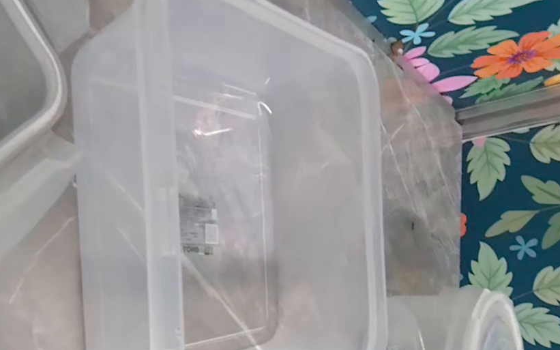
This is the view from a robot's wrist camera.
Q1. Farther one, point [376, 230] or point [434, 87]? Tell me briefly.
A1. As for point [376, 230] and point [434, 87], the farther away is point [434, 87].

Q2. What's the depth to point [189, 243]? Tell me briefly.
A2. Point [189, 243] lies at roughly 10.3 inches from the camera.

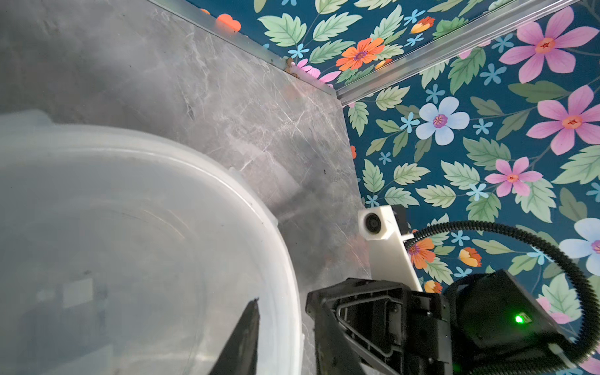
Q3. Farther one, point [57, 92] or point [268, 158]? Tell me briefly.
A3. As for point [57, 92] and point [268, 158], the farther away is point [268, 158].

Q4. What's the depth to point [100, 303]? Tell me briefly.
A4. Point [100, 303] lies at roughly 4.4 inches from the camera.

